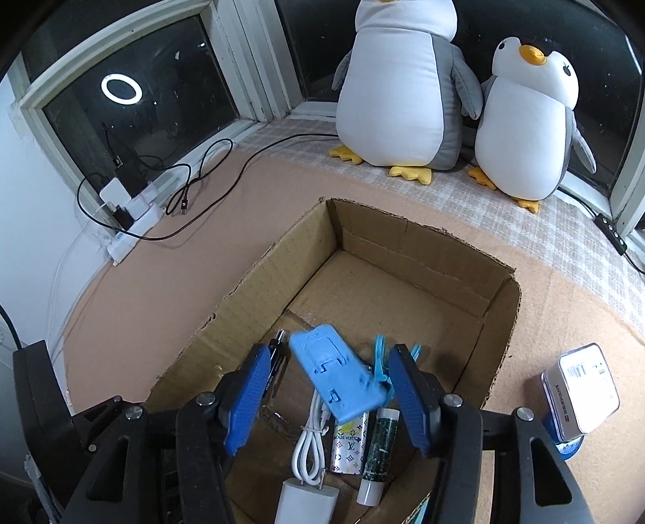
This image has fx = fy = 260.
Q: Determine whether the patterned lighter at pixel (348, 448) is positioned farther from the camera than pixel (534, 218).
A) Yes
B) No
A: B
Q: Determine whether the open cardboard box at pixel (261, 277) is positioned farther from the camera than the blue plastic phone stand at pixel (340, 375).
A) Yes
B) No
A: A
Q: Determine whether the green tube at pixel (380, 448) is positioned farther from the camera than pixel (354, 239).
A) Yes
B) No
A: B
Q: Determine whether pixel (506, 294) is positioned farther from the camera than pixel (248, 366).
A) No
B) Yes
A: B
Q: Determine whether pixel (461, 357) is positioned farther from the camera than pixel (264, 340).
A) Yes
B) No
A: B
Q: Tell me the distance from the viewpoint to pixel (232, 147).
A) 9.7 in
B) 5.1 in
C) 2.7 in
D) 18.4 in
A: D
